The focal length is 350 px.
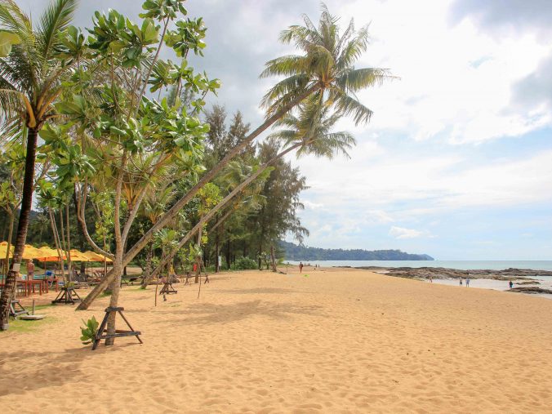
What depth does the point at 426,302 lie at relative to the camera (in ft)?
46.8

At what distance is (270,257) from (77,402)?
3552 cm

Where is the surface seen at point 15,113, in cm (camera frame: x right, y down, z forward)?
(-548, -198, 742)

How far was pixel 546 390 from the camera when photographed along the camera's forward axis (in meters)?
4.83

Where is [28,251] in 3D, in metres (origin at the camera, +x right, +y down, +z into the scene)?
(-10.20, 1.85, 14.49)

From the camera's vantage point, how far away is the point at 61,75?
726 centimetres

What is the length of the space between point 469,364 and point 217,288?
12.6m

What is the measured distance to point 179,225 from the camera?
62.4ft

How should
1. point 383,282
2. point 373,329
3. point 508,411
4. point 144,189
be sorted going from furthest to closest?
point 383,282
point 373,329
point 144,189
point 508,411

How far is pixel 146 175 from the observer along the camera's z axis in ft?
20.8

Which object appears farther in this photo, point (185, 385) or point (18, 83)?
point (18, 83)

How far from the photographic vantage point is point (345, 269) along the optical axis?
51.7 metres

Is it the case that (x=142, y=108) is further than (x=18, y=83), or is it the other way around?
(x=18, y=83)

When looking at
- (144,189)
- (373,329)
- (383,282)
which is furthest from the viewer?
(383,282)

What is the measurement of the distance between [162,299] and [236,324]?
5.44 m

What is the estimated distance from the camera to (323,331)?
26.3 feet

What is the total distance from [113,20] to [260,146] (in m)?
28.6

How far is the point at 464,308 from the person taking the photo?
13.3 meters

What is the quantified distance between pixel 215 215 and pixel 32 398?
2476 cm

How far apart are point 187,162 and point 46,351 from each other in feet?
13.2

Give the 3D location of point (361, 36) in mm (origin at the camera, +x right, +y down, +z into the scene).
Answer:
(3101, -6186, 12602)

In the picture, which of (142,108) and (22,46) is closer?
(142,108)

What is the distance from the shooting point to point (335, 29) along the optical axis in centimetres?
1263
